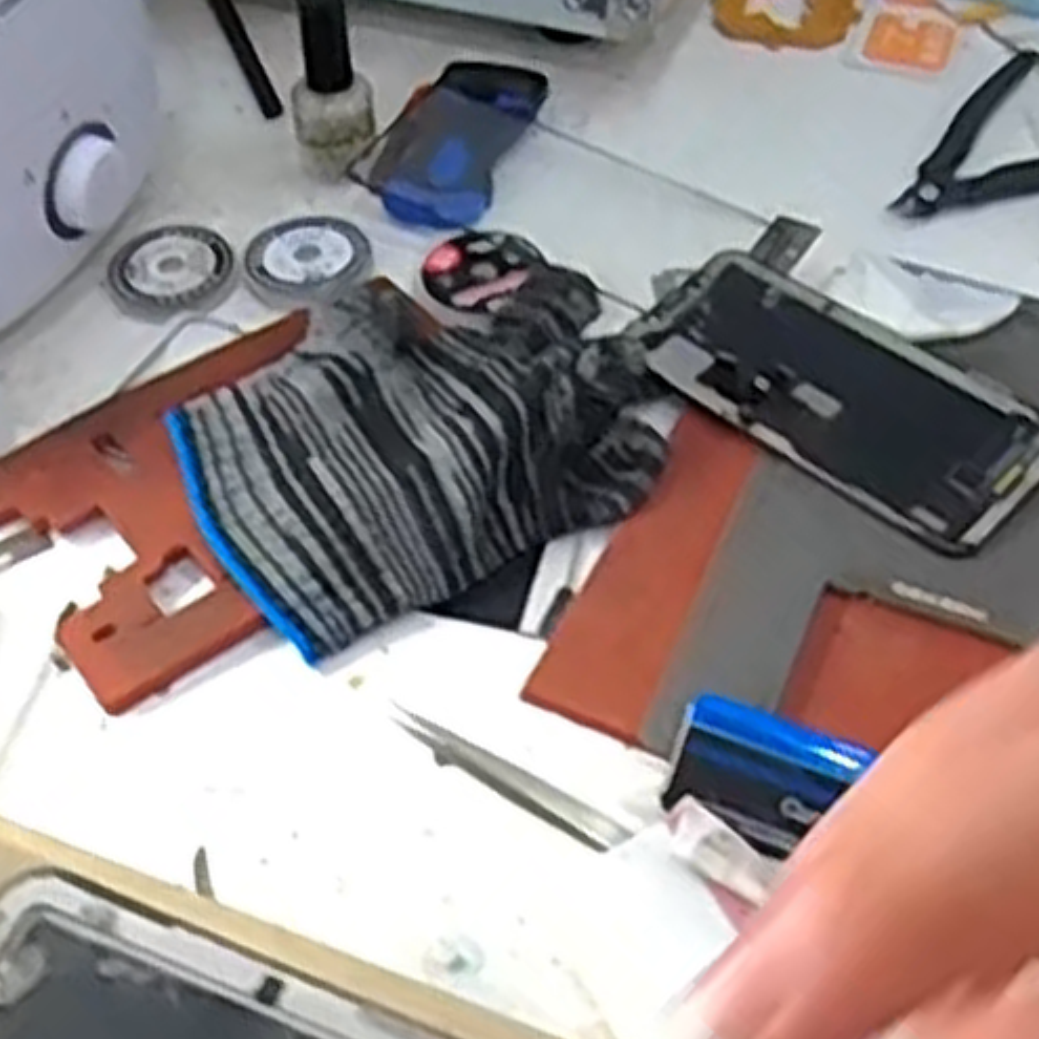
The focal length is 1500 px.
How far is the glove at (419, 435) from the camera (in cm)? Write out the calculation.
Endpoints: (211, 550), (642, 346)
True size ≈ 15.5 cm
Size in pixels = √((642 - 211)² + (550 - 346)²) = 477 px
Distance = focal length × true size / size in pixels = 1500 × 15.5 / 477 = 48.7 cm
